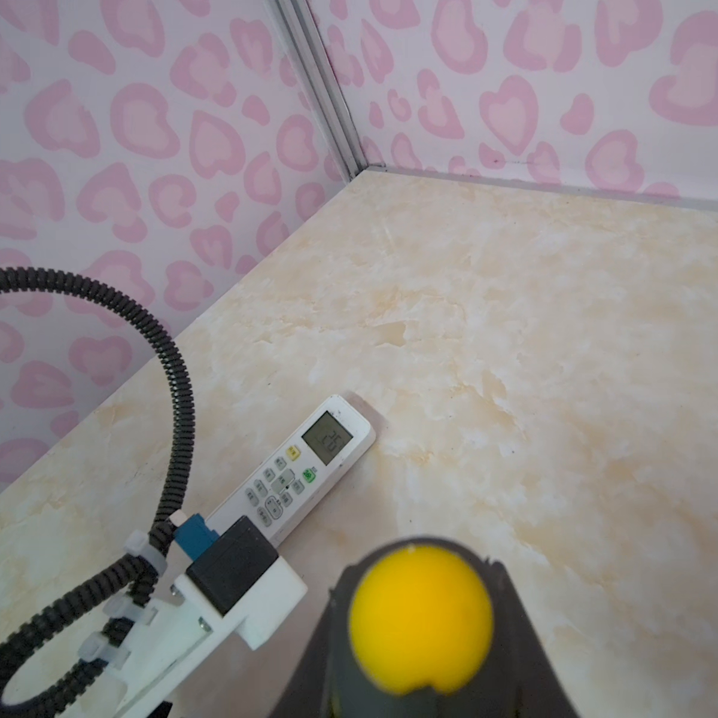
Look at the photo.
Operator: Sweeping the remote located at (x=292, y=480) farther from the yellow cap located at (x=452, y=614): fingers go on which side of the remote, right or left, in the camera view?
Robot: right
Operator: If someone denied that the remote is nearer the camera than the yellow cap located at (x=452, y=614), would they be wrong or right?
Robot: right
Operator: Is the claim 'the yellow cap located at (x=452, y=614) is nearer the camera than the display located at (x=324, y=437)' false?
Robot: no
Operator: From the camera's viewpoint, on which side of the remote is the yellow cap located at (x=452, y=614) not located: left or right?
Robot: left
